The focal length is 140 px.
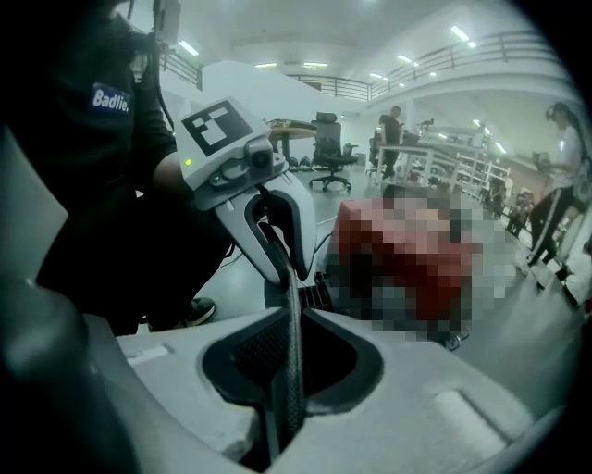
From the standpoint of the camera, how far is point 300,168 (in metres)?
3.200

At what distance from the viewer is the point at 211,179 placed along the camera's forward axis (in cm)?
11.1

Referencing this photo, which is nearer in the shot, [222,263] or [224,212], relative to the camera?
[224,212]

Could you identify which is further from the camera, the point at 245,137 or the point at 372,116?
the point at 372,116

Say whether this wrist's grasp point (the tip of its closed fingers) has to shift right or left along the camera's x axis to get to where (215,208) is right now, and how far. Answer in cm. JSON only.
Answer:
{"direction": "left", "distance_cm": 7.1}

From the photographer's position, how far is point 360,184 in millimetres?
1955

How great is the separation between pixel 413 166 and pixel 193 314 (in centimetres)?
423.7

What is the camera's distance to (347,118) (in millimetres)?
3935

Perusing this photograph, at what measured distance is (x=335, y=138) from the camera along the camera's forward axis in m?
1.623

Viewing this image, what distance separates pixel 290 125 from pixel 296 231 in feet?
4.647

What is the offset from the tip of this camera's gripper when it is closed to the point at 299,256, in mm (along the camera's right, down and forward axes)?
(8, -34, 19)

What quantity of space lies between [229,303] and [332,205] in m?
1.035

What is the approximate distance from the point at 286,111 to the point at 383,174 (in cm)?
254.8

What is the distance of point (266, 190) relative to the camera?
132mm

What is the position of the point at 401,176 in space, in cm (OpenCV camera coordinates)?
(253.0, -145.9, 275.6)

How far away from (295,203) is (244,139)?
0.249ft

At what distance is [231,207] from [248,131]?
2.86 inches

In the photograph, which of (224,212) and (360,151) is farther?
(360,151)

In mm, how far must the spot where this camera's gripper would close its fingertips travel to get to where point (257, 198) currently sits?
99

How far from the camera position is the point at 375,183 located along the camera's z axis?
2.053 meters

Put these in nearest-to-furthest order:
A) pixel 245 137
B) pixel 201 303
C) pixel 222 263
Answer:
pixel 245 137 → pixel 201 303 → pixel 222 263

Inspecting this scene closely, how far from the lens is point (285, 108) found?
249.9 cm

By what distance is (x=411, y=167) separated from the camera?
2522 mm

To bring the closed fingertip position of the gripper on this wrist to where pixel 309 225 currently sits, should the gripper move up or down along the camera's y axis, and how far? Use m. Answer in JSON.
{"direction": "up", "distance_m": 0.063}

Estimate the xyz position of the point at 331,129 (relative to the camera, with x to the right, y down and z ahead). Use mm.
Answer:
(453, -1449, 1573)

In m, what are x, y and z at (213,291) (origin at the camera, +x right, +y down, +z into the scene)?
(-0.354, 0.230, 0.503)

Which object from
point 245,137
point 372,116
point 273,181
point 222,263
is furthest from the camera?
point 372,116
